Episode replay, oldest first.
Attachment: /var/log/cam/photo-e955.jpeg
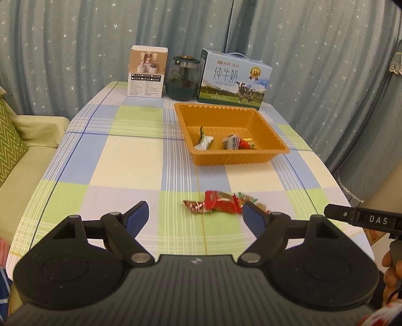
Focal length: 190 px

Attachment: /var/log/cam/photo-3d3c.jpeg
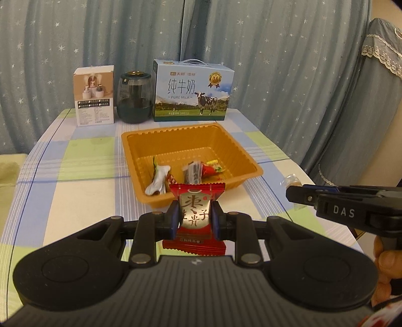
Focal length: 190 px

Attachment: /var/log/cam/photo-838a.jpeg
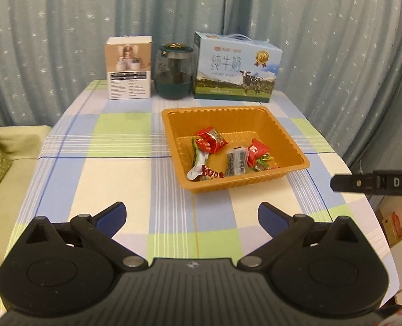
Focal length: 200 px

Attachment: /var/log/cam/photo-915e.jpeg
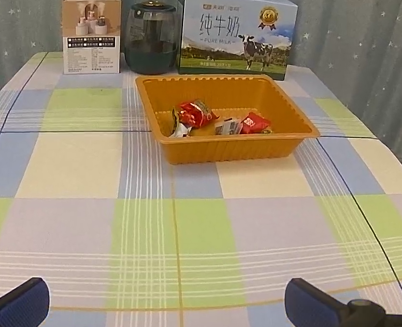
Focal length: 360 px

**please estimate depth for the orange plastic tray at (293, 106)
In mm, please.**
approx. 630 millimetres

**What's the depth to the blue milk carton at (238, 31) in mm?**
approx. 810 millimetres

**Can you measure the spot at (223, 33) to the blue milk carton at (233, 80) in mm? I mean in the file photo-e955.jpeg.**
approx. 234 millimetres

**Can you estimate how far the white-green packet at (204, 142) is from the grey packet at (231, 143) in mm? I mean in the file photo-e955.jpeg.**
approx. 67 millimetres

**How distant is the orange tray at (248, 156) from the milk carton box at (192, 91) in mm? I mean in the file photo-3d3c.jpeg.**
approx. 316 millimetres

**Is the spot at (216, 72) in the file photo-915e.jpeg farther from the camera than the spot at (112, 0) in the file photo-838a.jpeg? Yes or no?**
yes

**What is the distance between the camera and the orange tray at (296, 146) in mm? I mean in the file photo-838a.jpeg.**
approx. 405 millimetres

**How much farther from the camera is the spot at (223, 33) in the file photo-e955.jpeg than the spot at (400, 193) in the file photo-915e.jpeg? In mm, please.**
95 millimetres

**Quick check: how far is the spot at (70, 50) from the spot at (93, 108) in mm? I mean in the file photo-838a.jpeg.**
approx. 371 millimetres

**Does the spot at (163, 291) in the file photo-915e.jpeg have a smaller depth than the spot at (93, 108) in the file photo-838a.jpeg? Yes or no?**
yes

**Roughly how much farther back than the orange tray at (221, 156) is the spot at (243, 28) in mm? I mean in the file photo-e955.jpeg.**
approx. 296 millimetres

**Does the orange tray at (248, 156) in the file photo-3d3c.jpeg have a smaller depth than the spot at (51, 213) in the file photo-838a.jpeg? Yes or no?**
no

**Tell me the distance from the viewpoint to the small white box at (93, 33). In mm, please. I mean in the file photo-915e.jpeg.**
approx. 752 millimetres

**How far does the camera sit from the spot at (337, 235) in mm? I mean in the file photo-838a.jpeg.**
approx. 70 millimetres

